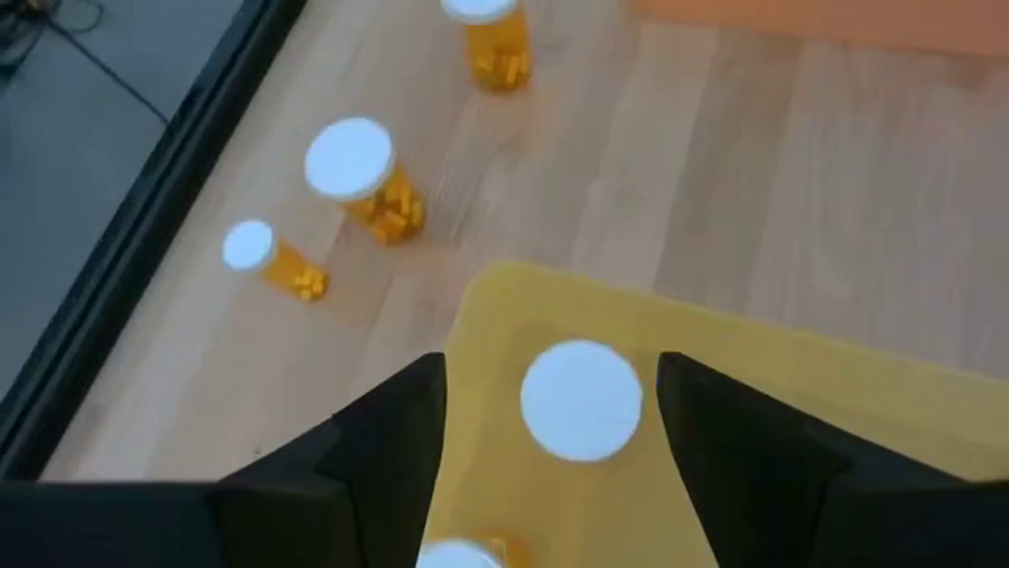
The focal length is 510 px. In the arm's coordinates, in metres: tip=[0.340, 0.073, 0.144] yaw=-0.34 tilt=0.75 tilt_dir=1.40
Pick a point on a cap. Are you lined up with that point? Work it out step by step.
Cap: at (582, 399)
Spot straight below the gripper: (572, 426)
Error right in the image ≈ 0.004 m
Error up in the image ≈ 0.010 m
Image right, in the arm's axes = (cos(yaw), sin(yaw)) = (cos(-0.34), sin(-0.34)) = (0.943, -0.333)
Image up, in the arm's axes = (-sin(yaw), cos(yaw)) = (0.333, 0.943)
Move = error right × image right + error up × image up = 0.004 × (0.943, -0.333) + 0.010 × (0.333, 0.943) = (0.007, 0.008) m
Target = tip + move = (0.340, 0.073) + (0.007, 0.008) = (0.347, 0.081) m
Distance to move = √(0.007² + 0.008²) = 0.011 m
Lined up (within 0.02 m)? 0.011 < 0.02, so yes
